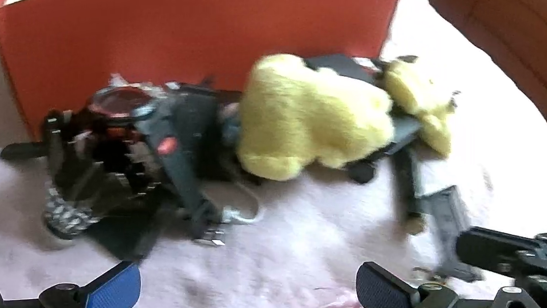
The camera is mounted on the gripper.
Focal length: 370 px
Which way, left or right, should the black-and-red watch be pushed, as seen from the camera, to bring it to the middle of the picture?
[A] right
[B] left
=> A
Which half, bottom or top, does the dark shuttlecock occupy after the frame is given a three-quarter turn anticlockwise?
[A] top
[B] bottom
=> A
To tow the black-and-red watch toward the nearer side edge of the picture, do you pull it right?
[A] yes
[B] no
=> B
If the image were mirrored left to right before planning, on which side, left or right, would the dark shuttlecock appear?
[A] left
[B] right
=> B
